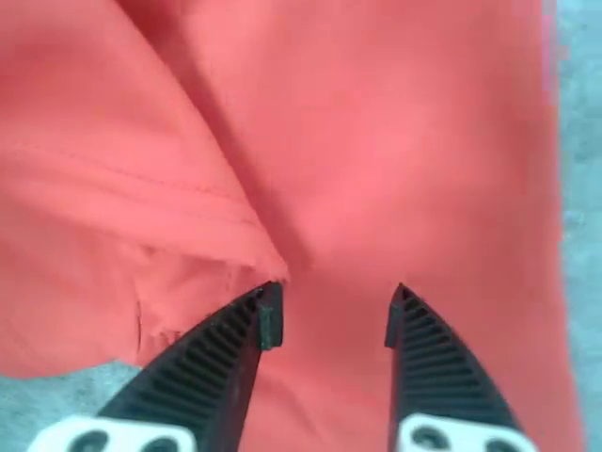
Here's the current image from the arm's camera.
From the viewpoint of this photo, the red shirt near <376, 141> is 134 millimeters away.
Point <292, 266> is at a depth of 141 millimeters.
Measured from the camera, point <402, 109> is 131 millimeters away.
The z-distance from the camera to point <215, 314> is 113 millimeters.
